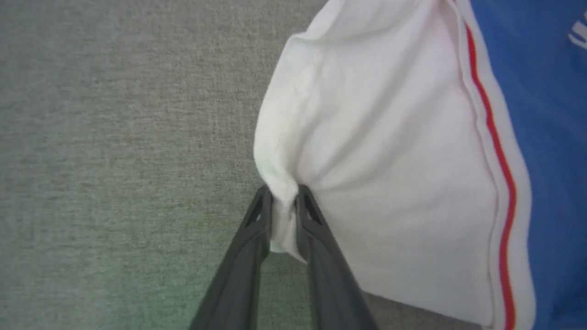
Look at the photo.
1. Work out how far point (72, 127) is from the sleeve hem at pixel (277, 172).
3.6 in.
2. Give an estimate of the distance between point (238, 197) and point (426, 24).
4.6 in.
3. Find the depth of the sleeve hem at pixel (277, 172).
3.7 in.
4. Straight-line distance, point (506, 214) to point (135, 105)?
6.7 in.
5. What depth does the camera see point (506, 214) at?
3.9 in.
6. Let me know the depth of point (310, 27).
4.0 in.
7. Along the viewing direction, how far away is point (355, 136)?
3.8 in.
